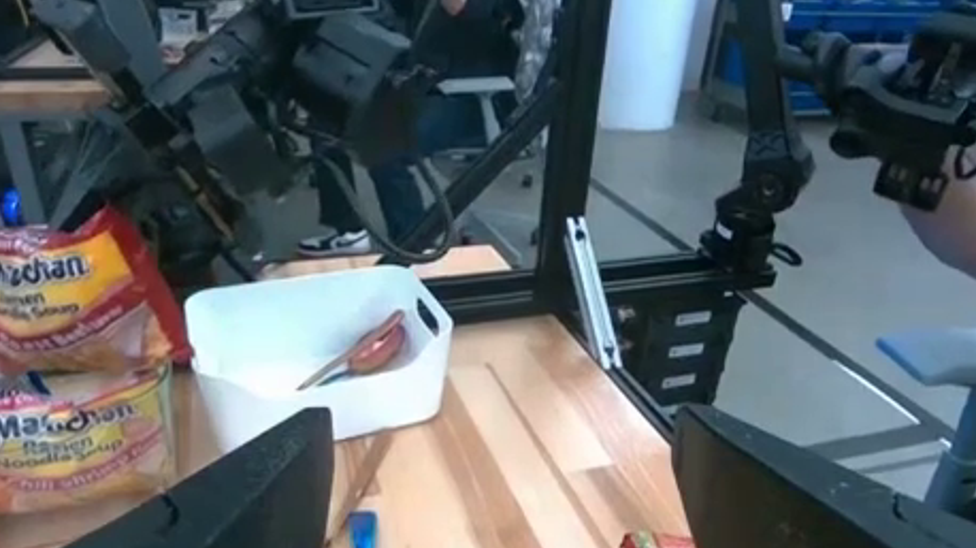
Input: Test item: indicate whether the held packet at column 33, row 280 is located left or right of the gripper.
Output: left
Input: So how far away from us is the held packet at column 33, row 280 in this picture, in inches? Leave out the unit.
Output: 15.6
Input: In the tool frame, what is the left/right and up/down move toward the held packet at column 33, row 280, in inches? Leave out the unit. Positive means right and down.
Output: [-10.0, 2.3]
